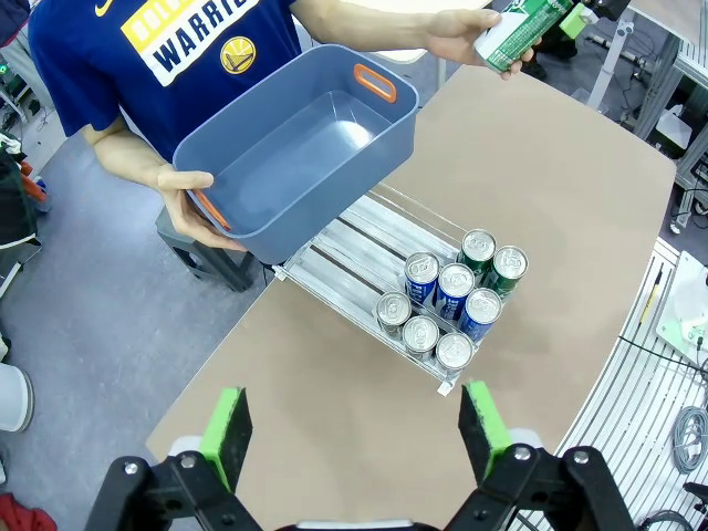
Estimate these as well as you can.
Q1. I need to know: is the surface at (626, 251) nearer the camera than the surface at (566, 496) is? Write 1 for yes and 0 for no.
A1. 0

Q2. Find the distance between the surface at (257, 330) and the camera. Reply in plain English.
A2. Measured from the camera, the surface at (257, 330) is 0.71m away.

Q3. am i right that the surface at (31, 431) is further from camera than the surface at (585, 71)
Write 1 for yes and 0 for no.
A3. 0

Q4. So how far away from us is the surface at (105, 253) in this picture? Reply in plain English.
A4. The z-distance from the camera to the surface at (105, 253) is 1.92m.

